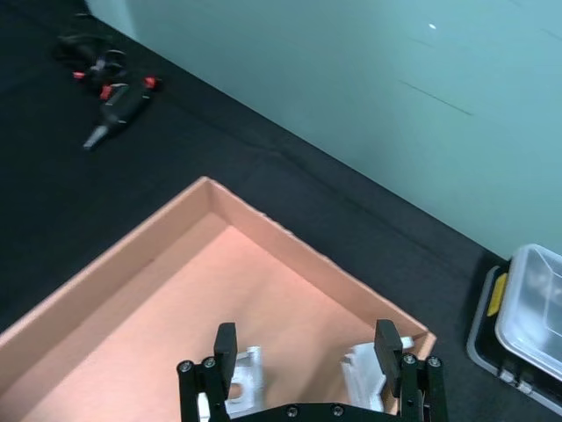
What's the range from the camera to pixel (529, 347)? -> Roughly 21.4 cm from the viewpoint.
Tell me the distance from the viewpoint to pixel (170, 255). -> Pixel (170, 255) sits about 27.4 cm away.
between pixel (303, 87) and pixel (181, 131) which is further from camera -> Pixel (303, 87) is deeper.
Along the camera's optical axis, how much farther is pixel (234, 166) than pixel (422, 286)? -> Close to 5.1 cm.
